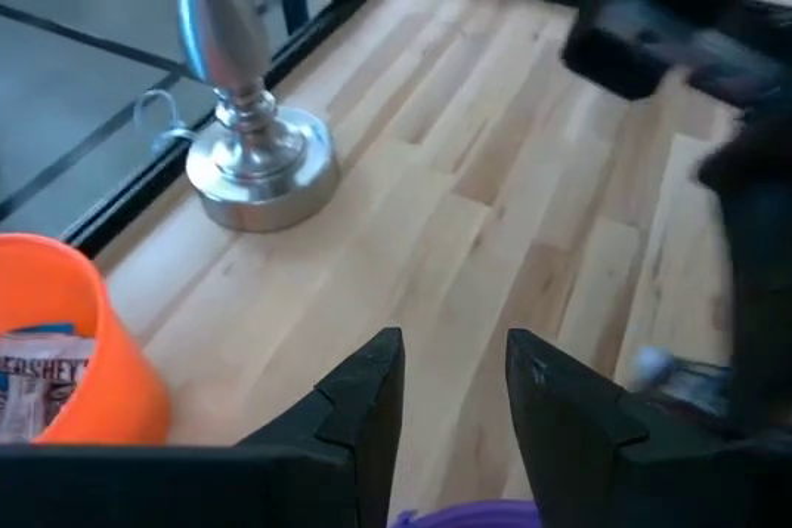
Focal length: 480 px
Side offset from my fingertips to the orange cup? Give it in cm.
Left by 24.1 centimeters

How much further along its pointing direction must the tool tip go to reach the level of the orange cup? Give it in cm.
15.9 centimeters

